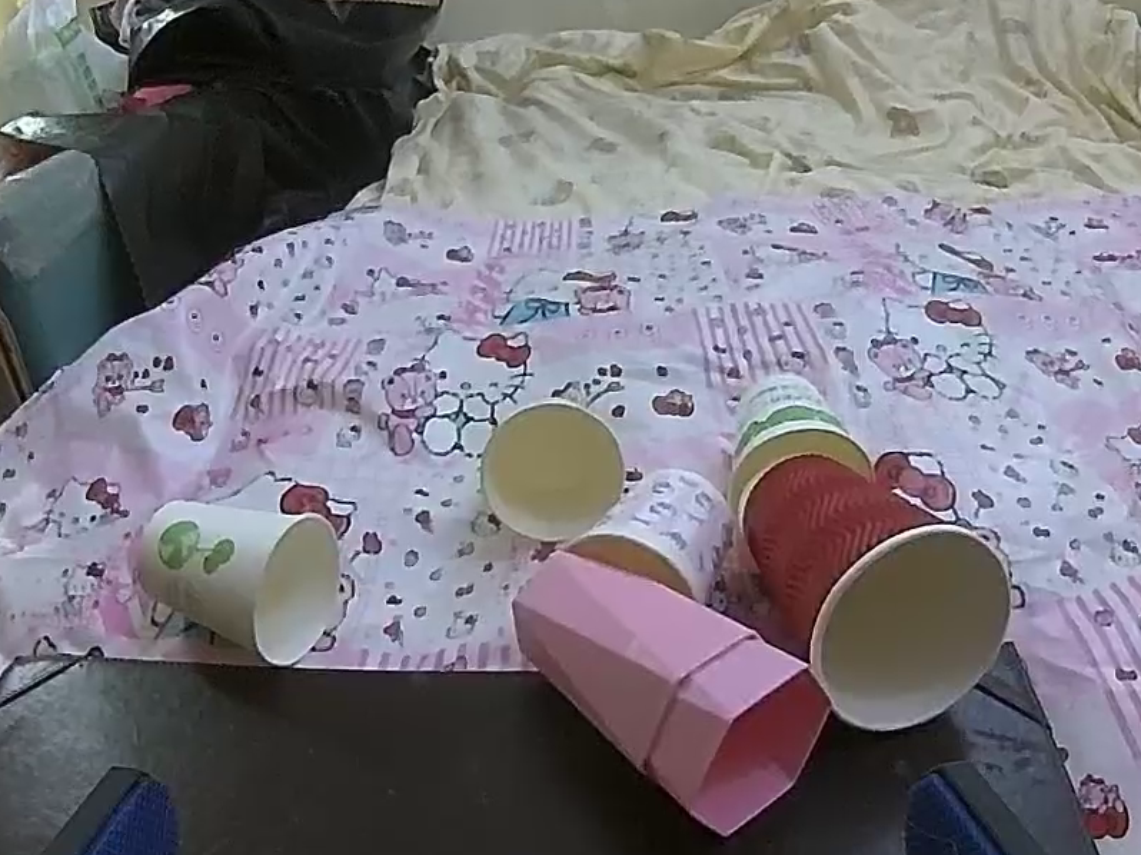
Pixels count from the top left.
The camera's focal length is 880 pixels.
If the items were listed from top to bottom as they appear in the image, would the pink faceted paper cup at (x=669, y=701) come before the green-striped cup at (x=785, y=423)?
no
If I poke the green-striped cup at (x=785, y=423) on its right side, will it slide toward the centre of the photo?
yes
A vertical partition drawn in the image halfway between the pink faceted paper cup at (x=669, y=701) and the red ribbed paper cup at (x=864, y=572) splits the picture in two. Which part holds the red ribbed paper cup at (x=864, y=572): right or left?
right
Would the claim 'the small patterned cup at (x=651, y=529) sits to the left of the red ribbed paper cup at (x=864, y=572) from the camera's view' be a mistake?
no
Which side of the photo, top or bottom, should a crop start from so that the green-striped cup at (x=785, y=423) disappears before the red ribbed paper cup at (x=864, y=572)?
top
